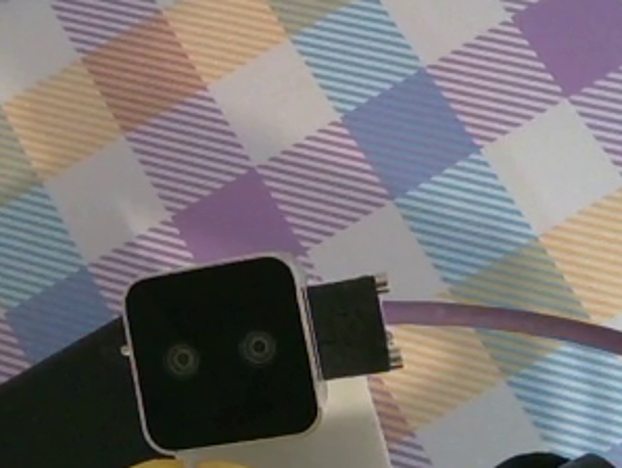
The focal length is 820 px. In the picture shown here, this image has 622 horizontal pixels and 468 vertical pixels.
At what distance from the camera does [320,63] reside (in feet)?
2.447

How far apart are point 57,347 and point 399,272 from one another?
1.006 ft

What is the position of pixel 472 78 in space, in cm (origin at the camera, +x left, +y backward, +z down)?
(-14.0, -74.5, -13.7)

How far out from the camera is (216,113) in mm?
740

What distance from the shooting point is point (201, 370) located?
0.617 ft

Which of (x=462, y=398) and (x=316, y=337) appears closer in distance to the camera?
(x=316, y=337)

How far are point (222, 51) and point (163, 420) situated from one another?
0.600 m

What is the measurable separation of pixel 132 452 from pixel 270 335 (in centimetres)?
36.1

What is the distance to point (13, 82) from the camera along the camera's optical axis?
742 millimetres

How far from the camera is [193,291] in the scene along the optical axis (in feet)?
0.621

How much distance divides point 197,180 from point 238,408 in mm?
558

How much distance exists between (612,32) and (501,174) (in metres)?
0.160

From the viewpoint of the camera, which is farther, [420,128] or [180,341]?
[420,128]

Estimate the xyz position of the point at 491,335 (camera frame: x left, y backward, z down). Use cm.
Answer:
(-14.7, -71.6, 8.4)

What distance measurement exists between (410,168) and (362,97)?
0.250ft

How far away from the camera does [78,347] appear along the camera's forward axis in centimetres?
53.1

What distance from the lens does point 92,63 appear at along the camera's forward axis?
2.444ft

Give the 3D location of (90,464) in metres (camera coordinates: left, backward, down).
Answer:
(0.141, -0.515, 0.148)

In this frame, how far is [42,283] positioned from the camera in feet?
2.356

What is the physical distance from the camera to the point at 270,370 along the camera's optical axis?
0.189m

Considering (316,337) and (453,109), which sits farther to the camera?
(453,109)
